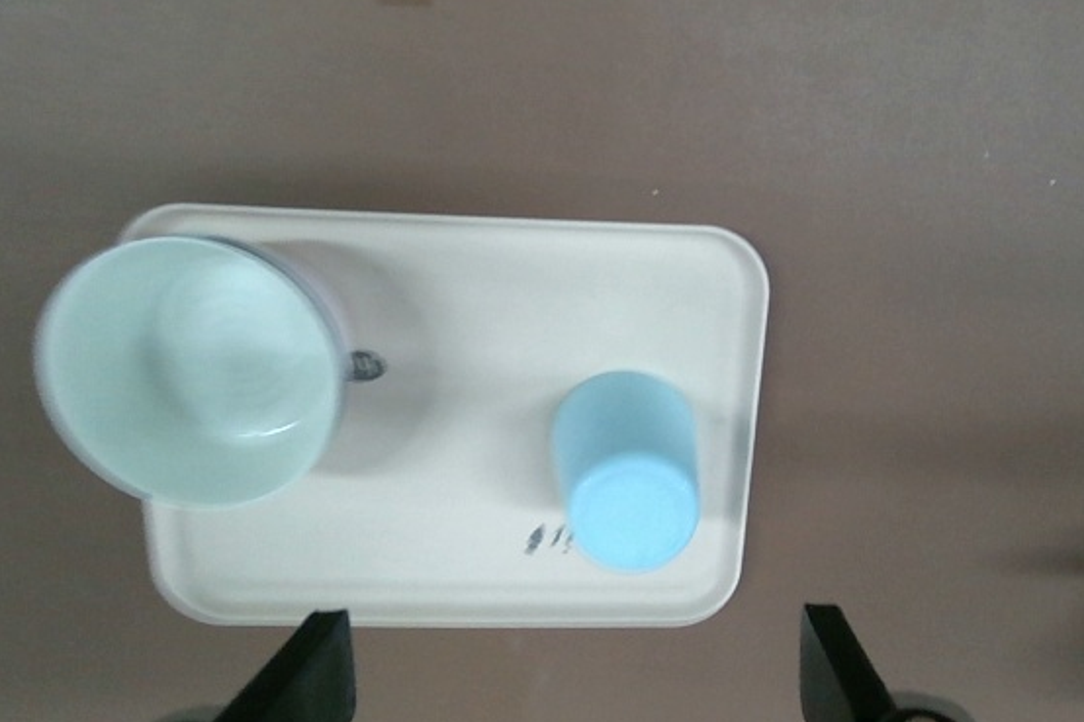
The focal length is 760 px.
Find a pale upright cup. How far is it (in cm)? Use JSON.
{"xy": [186, 370], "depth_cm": 35.0}
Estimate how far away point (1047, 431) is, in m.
0.412
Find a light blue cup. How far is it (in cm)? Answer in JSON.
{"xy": [627, 470], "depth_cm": 30.7}
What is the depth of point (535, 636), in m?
0.422
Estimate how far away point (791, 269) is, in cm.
37.7
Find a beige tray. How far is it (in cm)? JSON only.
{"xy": [486, 278], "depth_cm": 36.5}
